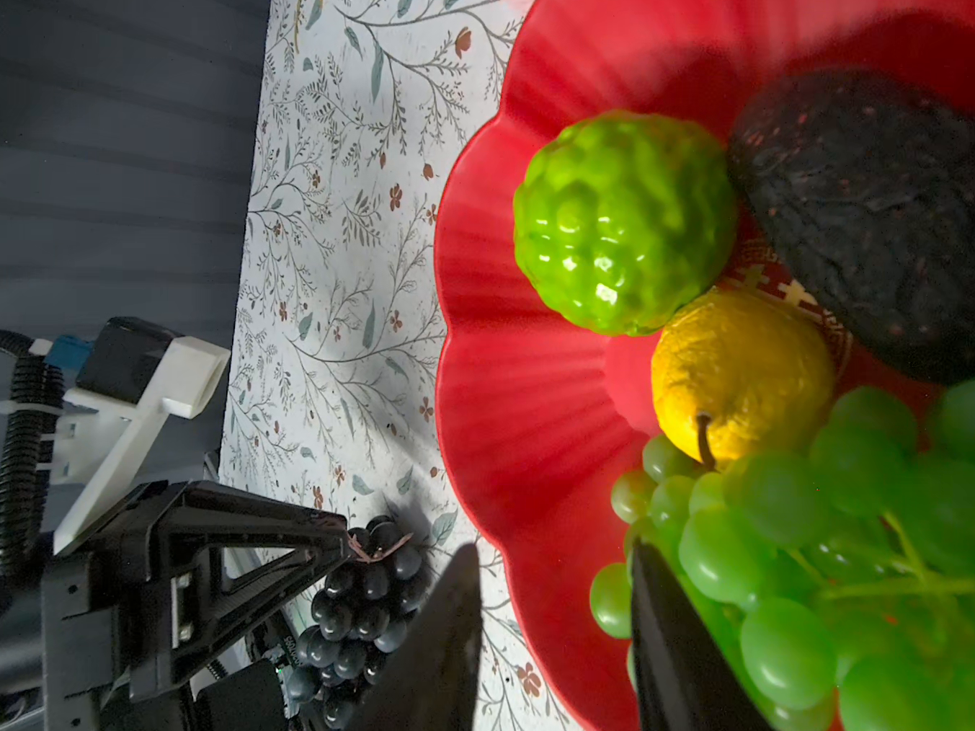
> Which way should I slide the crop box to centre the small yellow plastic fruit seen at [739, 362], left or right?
Right.
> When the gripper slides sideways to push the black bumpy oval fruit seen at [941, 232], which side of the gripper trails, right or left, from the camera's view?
Left.
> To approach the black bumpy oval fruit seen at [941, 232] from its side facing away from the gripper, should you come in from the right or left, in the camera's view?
Right.
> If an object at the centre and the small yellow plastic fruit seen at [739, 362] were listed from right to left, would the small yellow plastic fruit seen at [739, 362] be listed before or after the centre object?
Before.
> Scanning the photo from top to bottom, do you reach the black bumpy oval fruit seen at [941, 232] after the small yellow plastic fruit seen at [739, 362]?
No.
